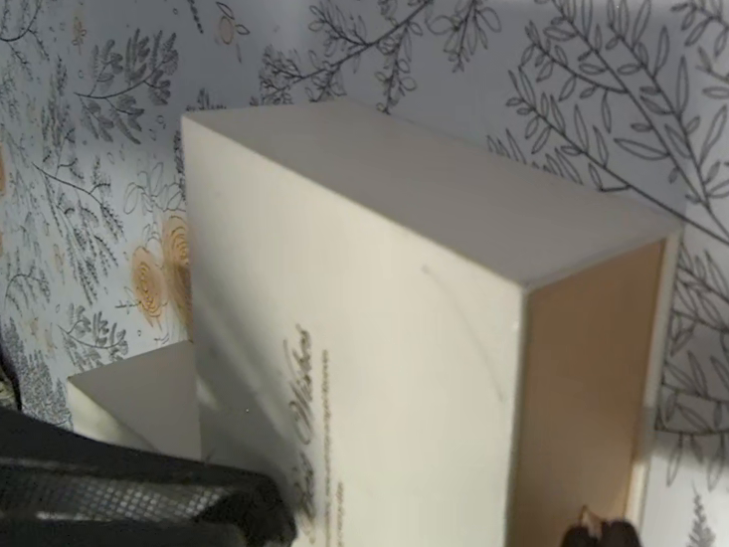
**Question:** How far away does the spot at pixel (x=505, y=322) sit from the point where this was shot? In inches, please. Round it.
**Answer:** around 3 in

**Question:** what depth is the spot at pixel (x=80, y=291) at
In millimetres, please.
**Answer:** around 391 mm

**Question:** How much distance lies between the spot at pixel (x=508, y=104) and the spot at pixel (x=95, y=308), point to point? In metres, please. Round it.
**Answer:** around 0.30 m

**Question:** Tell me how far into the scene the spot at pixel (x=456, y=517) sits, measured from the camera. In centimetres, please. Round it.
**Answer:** around 10 cm

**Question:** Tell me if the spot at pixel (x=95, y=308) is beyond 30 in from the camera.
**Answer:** no

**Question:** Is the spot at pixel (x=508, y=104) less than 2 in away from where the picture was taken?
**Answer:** no

